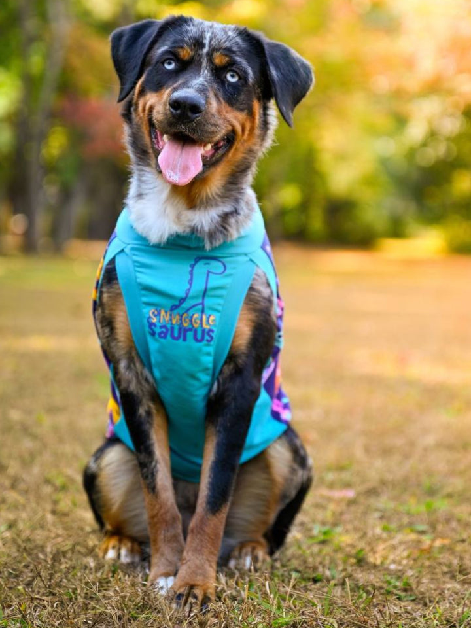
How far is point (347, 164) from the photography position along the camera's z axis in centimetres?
3062

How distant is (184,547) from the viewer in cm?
322

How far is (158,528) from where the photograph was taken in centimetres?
321

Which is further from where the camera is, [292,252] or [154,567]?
[292,252]

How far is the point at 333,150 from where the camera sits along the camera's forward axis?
2886 cm

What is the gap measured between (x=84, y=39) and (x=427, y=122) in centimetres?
1318

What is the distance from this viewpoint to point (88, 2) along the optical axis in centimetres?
2100

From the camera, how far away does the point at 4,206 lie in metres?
34.3

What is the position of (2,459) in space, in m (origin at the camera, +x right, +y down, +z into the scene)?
(-1.37, 0.86, 4.65)

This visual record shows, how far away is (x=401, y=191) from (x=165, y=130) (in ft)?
114

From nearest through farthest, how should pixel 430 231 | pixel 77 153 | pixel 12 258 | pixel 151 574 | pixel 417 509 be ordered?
pixel 151 574, pixel 417 509, pixel 12 258, pixel 77 153, pixel 430 231

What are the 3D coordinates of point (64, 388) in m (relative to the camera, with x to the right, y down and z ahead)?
(-1.42, 0.62, 6.57)

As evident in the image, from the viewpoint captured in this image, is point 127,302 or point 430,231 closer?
point 127,302

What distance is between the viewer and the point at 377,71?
72.7 ft

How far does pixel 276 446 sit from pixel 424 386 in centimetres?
410

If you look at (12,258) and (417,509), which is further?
(12,258)

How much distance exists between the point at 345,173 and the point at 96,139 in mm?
12787

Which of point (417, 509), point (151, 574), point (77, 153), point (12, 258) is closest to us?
point (151, 574)

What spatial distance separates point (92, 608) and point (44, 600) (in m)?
0.18

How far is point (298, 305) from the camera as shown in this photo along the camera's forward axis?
44.6ft

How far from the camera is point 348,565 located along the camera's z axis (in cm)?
339

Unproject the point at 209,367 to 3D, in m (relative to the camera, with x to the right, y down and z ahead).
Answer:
(-0.10, 0.21, 3.16)

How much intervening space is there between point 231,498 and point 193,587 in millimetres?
414
